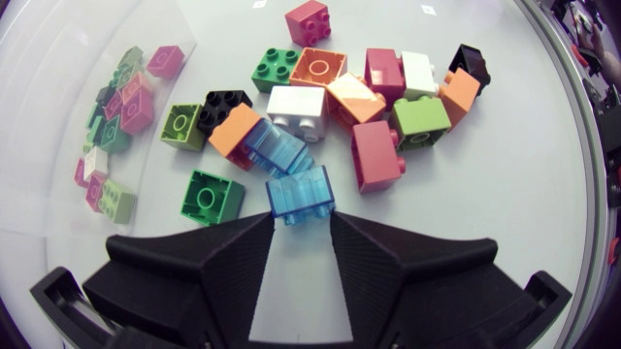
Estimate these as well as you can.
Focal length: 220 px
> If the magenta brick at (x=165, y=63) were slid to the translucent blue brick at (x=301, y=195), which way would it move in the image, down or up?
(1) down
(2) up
1
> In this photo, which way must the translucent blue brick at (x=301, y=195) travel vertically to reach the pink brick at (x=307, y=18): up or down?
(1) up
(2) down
1
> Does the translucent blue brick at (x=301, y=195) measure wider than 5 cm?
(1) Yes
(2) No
2
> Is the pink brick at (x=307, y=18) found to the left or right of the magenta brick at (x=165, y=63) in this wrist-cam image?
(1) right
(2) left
1
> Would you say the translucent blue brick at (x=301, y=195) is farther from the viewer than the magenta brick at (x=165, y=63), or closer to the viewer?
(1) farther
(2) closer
2
